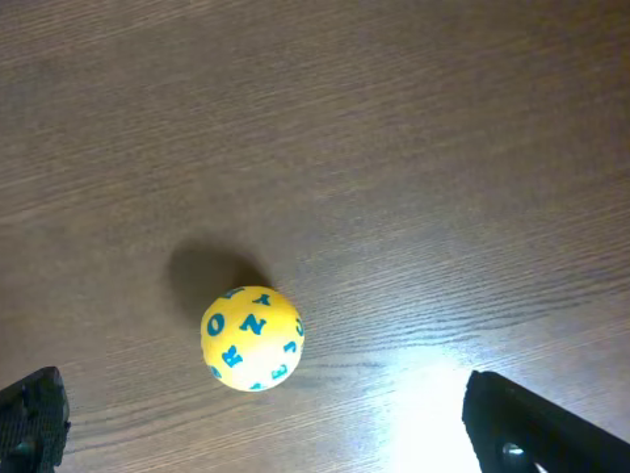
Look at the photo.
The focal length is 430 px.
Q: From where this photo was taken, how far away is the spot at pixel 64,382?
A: I'd say 28.7 centimetres.
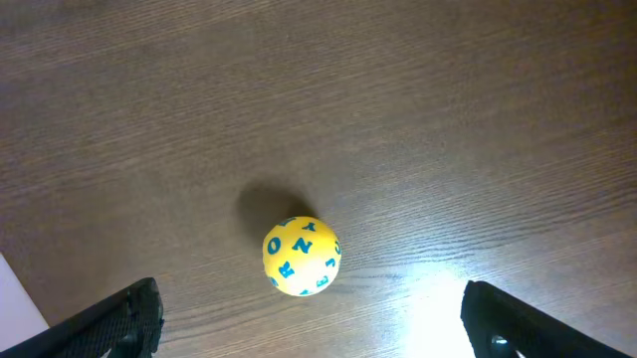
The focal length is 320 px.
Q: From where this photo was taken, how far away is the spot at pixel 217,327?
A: I'd say 31.3 centimetres.
